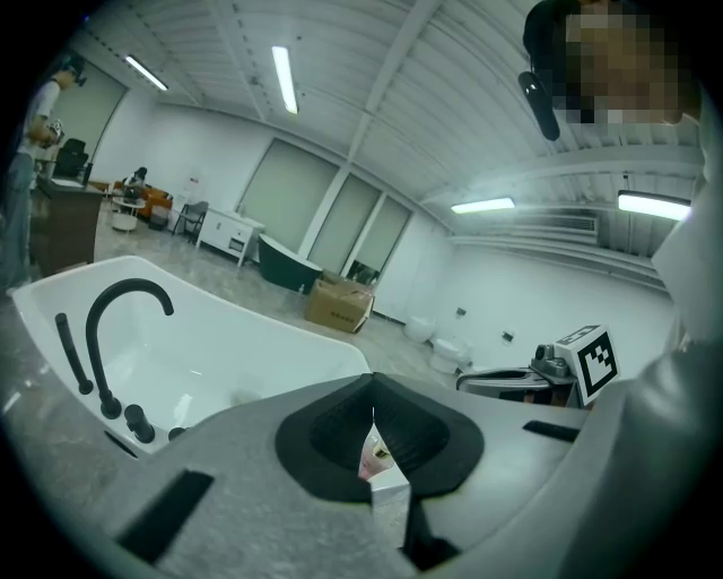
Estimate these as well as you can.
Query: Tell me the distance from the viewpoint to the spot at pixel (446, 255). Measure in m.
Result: About 4.11 meters from the camera.
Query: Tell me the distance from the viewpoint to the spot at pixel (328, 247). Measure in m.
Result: About 3.52 meters from the camera.
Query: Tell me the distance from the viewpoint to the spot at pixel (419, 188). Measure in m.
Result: About 3.11 meters from the camera.
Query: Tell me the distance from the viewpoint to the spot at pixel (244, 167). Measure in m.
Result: About 2.52 meters from the camera.
